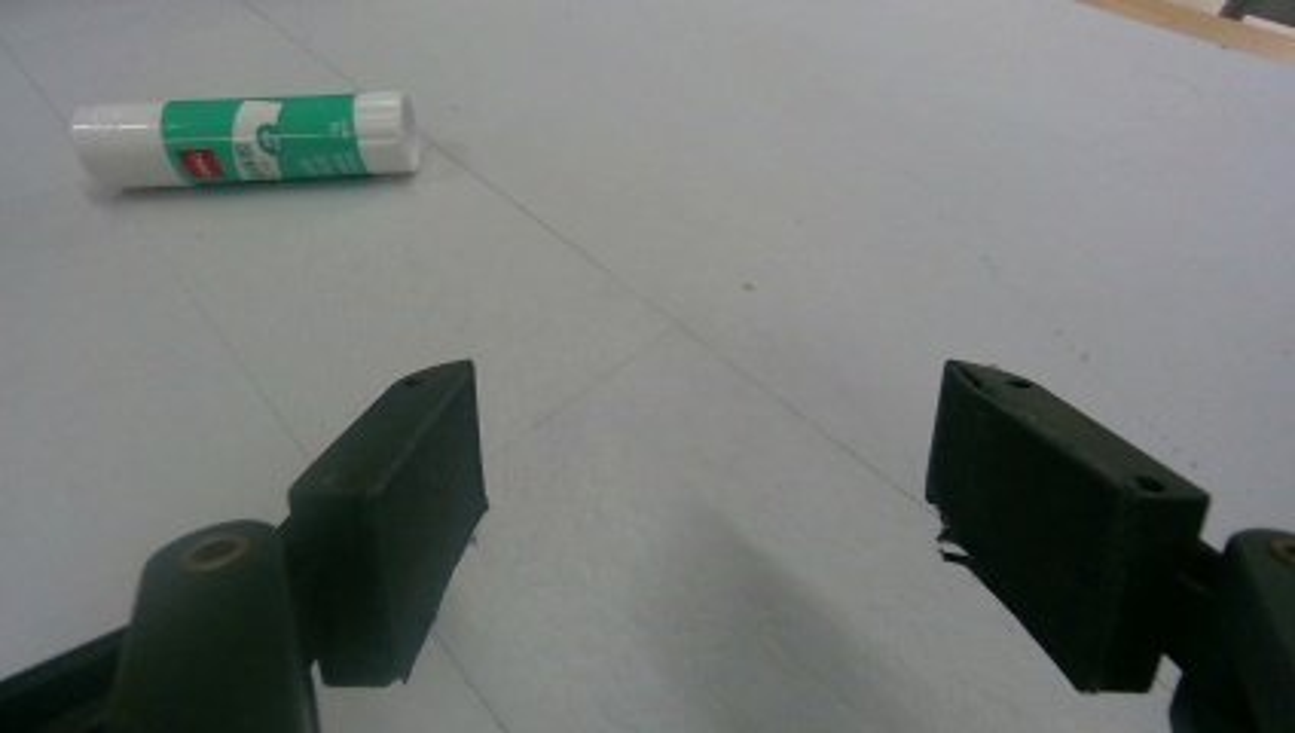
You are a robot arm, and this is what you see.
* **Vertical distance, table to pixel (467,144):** 0.000 metres
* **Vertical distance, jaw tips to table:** 0.042 metres
